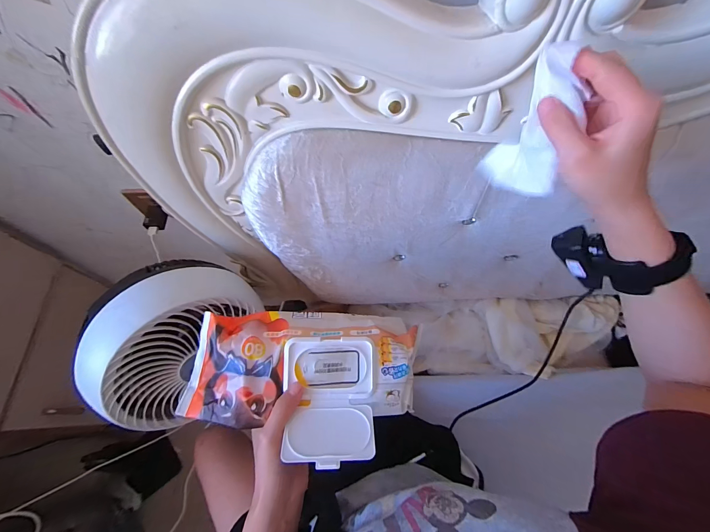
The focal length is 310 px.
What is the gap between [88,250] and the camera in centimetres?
74.0

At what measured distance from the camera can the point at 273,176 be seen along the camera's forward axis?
1.176 feet

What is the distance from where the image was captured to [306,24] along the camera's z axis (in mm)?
264

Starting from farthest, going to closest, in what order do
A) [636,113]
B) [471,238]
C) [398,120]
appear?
[471,238] → [398,120] → [636,113]

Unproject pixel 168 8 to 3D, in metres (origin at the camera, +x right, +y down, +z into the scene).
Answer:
(-0.150, -0.206, 0.250)

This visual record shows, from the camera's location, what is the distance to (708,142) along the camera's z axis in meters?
0.37

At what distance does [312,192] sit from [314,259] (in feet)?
0.50

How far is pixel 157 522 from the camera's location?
1021 mm

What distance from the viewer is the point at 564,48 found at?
0.23 m

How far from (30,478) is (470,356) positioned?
3.276 feet

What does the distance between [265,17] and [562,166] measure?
0.891 ft

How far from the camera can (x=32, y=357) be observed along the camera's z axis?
0.66 meters

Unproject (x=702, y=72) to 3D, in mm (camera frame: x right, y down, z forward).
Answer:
(347, -193, 312)

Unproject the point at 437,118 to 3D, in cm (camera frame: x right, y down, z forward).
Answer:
(9.1, -16.3, 34.6)

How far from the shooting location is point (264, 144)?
356mm

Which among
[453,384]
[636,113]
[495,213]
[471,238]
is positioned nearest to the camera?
[636,113]

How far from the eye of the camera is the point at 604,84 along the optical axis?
0.22m

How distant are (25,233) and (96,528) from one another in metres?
0.88

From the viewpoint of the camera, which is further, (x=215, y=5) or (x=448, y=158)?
(x=448, y=158)

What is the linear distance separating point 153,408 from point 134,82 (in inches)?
15.86

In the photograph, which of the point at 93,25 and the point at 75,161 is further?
the point at 75,161

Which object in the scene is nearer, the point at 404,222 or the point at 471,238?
the point at 404,222

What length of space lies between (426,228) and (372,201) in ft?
0.34
